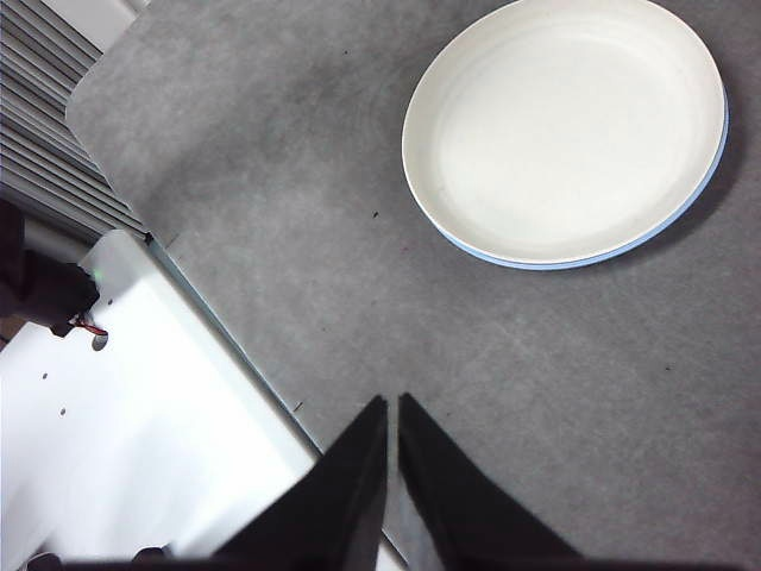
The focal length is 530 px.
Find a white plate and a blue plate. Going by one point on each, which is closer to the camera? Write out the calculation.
White plate: at (561, 125), depth ≈ 37.6 cm
Blue plate: at (704, 179), depth ≈ 30.5 cm
Compare the depths: 30.5 < 37.6
Closer to the camera: blue plate
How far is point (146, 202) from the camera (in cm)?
53.9
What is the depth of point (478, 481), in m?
0.084
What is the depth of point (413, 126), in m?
0.400
